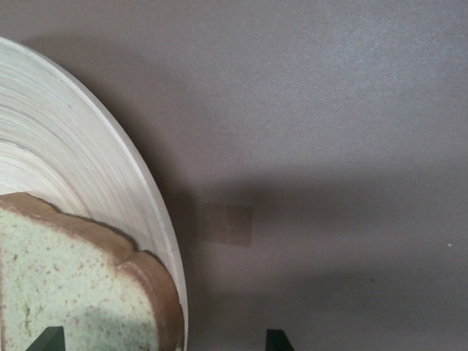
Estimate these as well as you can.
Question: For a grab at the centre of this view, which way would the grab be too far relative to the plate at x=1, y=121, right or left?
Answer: Right

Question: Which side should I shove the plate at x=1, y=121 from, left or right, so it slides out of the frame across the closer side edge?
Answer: Right

